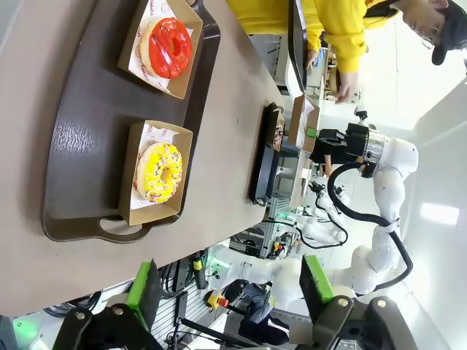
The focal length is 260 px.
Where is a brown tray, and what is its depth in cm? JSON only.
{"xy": [104, 98], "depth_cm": 29.2}
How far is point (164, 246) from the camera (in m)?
0.493
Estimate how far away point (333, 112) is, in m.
4.518
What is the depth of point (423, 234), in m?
2.883
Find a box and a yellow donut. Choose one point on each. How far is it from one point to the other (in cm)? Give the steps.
Box: at (156, 211), depth ≈ 40.3 cm
Yellow donut: at (159, 165), depth ≈ 37.1 cm
Offset across the image ≈ 7.2 cm
Depth offset = 40.3 - 37.1 = 3.2 cm
Straight-line distance = sqrt(offset across the image^2 + depth offset^2) = sqrt(7.2^2 + 3.2^2) = 7.9 cm
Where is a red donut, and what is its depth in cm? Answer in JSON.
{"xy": [166, 41], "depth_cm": 31.5}
